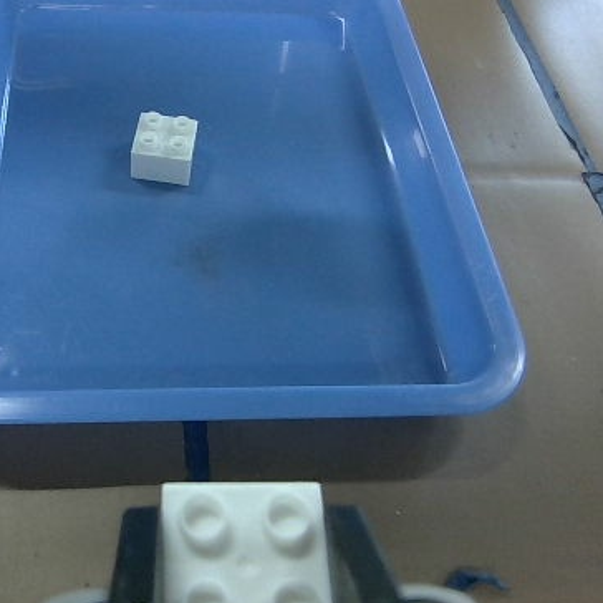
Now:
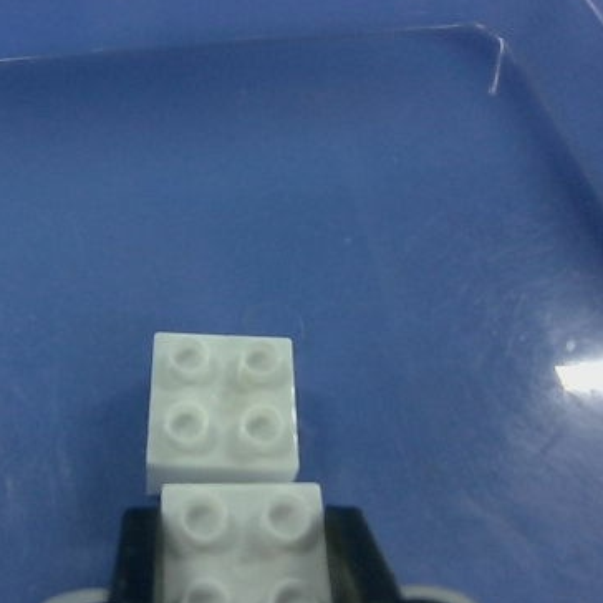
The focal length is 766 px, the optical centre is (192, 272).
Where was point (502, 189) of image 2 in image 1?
[324, 87]
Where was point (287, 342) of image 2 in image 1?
[200, 120]
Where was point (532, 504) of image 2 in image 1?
[297, 200]
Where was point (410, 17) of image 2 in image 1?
[300, 5]
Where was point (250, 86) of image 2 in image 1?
[210, 31]
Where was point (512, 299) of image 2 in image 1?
[313, 130]
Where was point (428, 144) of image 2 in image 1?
[293, 65]
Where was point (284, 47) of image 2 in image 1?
[231, 14]
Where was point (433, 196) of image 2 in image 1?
[289, 87]
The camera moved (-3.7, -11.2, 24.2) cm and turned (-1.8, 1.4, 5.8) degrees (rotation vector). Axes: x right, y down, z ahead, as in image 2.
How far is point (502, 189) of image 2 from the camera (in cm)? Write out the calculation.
Same point in image 1: (324, 87)
Lens distortion: small
Without the rotation = (324, 87) rotated by (1.8, -1.4, -5.8) degrees = (285, 51)
Shift in x = 285 − 502 = -217 px
Pixels from centre = 285 − 192 = 93 px
Depth = (focal length × move right − pixels from centre × move ahead) ÷ shift = (766 × (-3.7) − 93 × 24.2) ÷ (-217) = (-2834.2 − 2250.6) ÷ (-217) = -5084.8 ÷ (-217) = 23.4 cm
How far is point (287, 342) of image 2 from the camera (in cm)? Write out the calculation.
Same point in image 1: (200, 120)
Lens distortion: small
Without the rotation = (200, 120) rotated by (1.8, -1.4, -5.8) degrees = (165, 96)
Shift in y = 96 − 342 = -246 px
Pixels from centre = 96 − 272 = -176 px
Depth = (focal length × move down − pixels from centre × move ahead) ÷ shift = (766 × (-11.2) − (-176) × 24.2) ÷ (-246) = (-8579.2 − (-4259.2)) ÷ (-246) = -4320 ÷ (-246) = 17.6 cm
